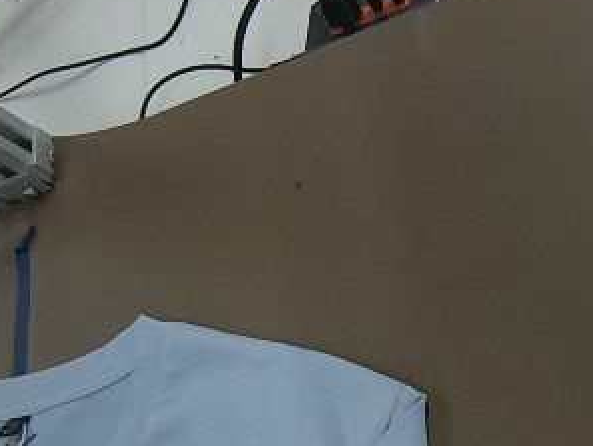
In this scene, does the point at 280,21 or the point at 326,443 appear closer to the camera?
the point at 326,443

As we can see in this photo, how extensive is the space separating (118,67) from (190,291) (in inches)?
12.39

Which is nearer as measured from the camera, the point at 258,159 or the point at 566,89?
the point at 566,89

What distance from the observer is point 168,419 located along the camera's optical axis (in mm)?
469

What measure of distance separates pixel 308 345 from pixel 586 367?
0.136 m

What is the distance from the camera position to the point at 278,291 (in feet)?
1.531

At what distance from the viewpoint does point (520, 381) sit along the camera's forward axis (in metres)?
0.386

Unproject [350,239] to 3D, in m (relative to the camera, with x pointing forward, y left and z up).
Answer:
(0.457, -0.027, -0.008)

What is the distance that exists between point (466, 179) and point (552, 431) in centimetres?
12.9

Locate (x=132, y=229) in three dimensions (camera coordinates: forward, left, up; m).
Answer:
(0.531, 0.091, -0.004)

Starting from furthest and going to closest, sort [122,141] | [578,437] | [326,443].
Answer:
[122,141]
[326,443]
[578,437]

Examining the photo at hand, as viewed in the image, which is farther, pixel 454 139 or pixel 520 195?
pixel 454 139

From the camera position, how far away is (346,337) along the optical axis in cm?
43.7

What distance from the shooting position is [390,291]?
0.435 m

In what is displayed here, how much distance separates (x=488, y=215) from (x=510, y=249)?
21 mm

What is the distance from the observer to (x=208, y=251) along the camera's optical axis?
0.498 metres

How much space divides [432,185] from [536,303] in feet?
0.271

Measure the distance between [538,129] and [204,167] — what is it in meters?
0.189

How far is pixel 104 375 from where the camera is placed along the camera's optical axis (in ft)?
1.642

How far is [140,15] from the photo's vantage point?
30.12 inches

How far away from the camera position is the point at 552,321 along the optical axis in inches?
15.34

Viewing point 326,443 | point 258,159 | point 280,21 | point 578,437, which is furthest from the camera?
point 280,21

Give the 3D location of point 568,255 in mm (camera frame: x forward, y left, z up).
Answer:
(397, -119, -14)
